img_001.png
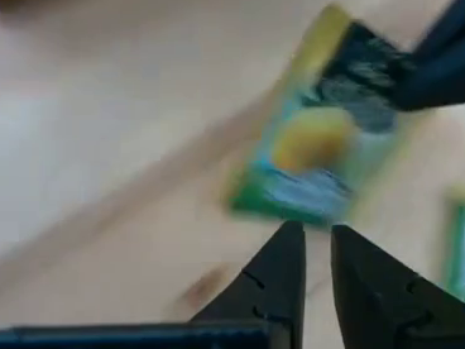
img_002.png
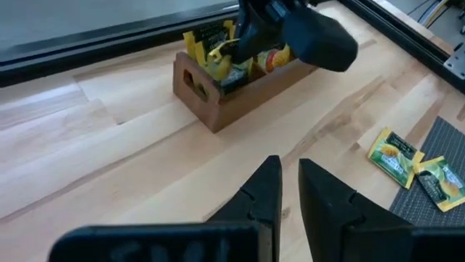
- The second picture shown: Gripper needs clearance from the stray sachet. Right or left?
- left
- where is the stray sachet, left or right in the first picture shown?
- right
